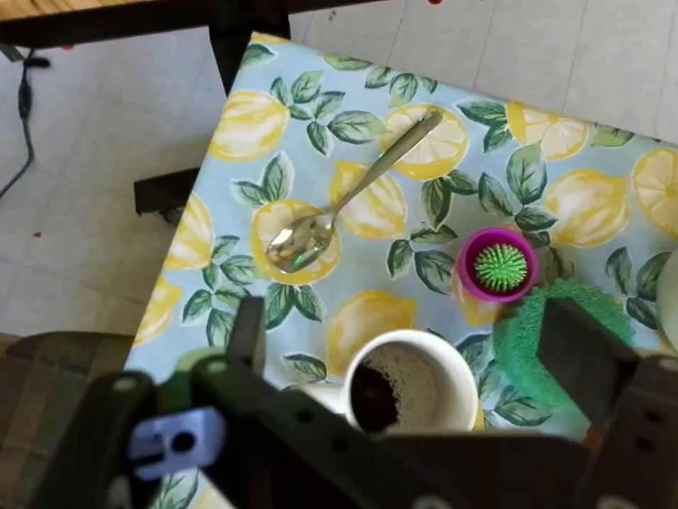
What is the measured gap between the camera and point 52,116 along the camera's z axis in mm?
1240

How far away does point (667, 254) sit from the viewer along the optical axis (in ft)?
1.514

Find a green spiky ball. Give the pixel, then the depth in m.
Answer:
(499,266), 0.417 m

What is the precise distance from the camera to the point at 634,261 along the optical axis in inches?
18.08

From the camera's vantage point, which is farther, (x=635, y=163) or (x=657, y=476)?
(x=635, y=163)

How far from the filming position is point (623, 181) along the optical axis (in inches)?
18.75

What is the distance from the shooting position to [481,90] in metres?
1.354

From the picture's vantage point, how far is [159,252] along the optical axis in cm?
117.2

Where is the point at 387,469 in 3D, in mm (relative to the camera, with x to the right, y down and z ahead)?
(7, 31, 76)

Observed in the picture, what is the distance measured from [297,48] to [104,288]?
87.2 cm

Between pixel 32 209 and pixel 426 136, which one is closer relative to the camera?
pixel 426 136

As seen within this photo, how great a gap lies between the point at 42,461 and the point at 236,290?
444 millimetres

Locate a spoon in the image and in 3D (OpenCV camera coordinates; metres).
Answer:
(304, 240), at (-0.029, -0.012, 0.419)

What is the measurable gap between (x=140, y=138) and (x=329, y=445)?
1283 millimetres

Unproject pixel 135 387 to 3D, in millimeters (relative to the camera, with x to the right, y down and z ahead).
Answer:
(-42, 27, 103)

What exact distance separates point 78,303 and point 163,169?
0.367m

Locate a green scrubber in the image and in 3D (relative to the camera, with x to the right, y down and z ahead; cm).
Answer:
[521,347], at (13.6, 7.0, 39.7)

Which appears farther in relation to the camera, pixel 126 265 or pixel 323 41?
pixel 323 41

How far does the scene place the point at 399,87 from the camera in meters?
0.484

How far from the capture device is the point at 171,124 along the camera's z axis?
1.241 metres
